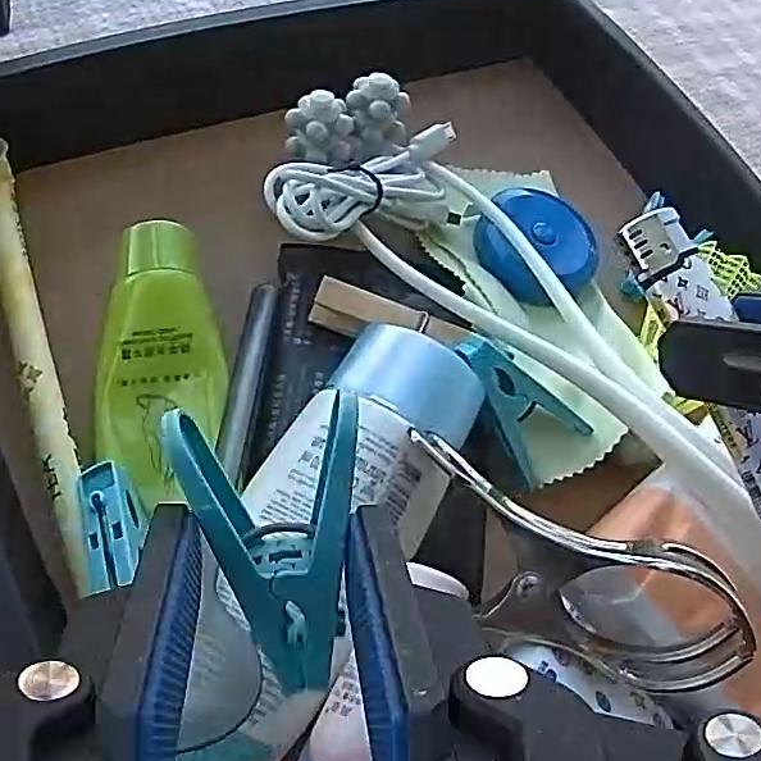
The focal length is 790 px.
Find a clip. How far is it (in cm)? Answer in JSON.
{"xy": [112, 519], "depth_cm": 19.6}
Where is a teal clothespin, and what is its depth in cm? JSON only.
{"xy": [283, 577], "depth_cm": 11.8}
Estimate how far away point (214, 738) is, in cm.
16.0
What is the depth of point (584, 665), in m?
0.17
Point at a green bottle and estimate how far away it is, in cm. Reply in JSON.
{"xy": [162, 346], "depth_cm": 23.3}
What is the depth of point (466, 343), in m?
0.23
